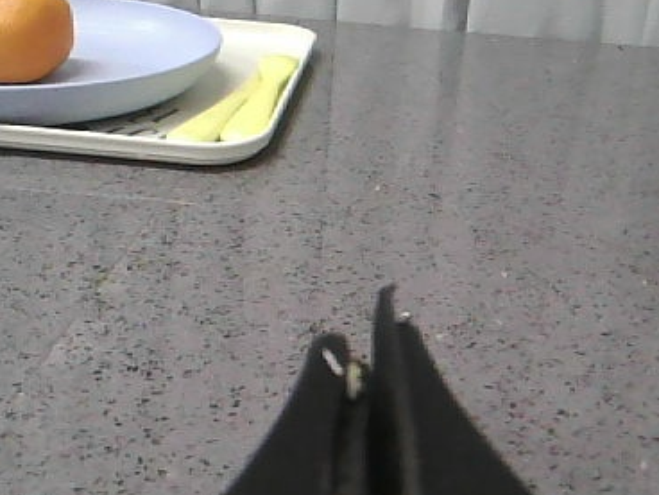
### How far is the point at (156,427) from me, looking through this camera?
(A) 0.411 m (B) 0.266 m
B

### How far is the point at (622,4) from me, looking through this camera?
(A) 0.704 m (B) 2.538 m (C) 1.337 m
A

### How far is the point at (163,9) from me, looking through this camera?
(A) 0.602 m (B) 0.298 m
A

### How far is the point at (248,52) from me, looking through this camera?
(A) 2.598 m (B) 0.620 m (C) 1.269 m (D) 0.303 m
B

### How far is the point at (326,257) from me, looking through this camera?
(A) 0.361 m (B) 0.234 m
A

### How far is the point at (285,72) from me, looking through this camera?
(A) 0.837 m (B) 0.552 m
B

